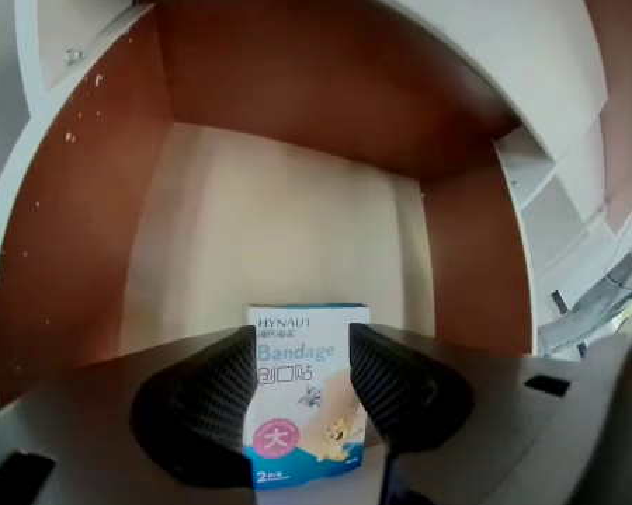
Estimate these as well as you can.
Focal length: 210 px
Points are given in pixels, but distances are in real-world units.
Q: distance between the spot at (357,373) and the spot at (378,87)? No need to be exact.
Approx. 17 cm.
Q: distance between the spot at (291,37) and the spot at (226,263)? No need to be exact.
Approx. 14 cm.
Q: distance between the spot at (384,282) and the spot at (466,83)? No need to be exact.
Approx. 17 cm.
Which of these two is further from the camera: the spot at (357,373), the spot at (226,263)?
The spot at (226,263).
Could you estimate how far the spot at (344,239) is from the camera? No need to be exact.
Approx. 17 cm.
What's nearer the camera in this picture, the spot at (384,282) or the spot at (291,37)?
The spot at (291,37).
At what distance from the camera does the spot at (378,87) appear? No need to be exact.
Approx. 11 cm.
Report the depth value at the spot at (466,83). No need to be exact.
Approx. 10 cm.
